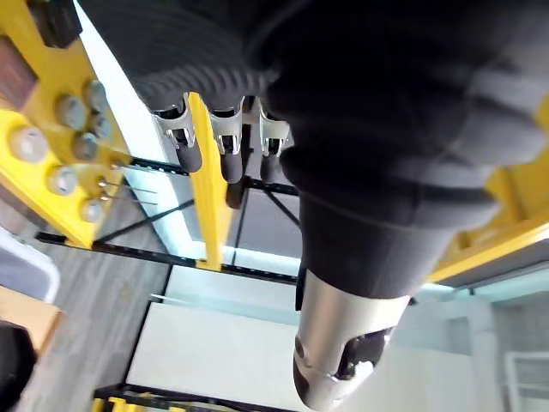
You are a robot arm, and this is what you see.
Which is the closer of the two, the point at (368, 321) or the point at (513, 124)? The point at (513, 124)
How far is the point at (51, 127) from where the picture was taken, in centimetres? Around 73.0 cm
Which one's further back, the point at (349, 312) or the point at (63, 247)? The point at (63, 247)
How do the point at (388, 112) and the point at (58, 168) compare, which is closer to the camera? The point at (388, 112)
